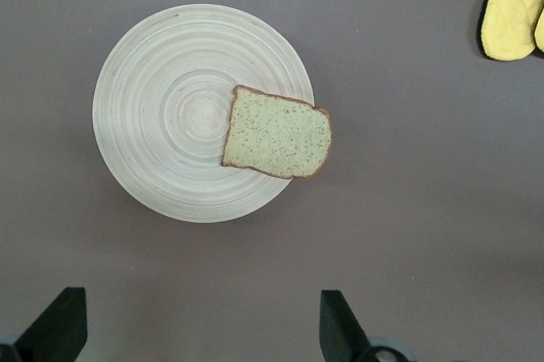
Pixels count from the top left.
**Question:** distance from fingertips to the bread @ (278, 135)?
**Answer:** Roughly 391 mm

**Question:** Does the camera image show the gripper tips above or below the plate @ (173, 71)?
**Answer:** Below

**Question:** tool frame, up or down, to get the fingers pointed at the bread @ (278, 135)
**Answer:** Up

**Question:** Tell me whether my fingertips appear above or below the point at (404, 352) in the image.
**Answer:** Above

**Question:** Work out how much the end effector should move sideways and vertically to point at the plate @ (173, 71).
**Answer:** 69 mm to the left and 134 mm up

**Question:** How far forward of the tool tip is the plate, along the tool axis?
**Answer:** Roughly 393 mm

